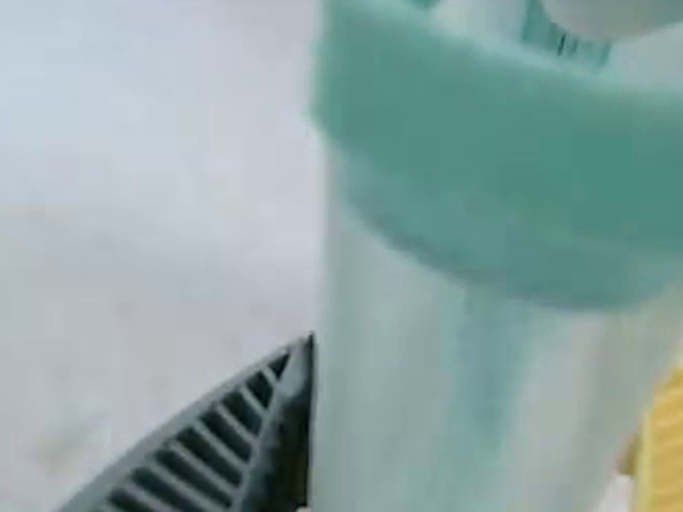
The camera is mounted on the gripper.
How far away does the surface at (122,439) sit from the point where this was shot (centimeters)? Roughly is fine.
27 centimeters
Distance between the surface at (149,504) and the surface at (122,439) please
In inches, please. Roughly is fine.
7 inches
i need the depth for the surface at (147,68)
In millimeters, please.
380 millimeters
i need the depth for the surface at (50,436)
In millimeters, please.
270 millimeters
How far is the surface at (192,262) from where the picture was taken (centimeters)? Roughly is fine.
31 centimeters
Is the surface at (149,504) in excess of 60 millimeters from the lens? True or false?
True
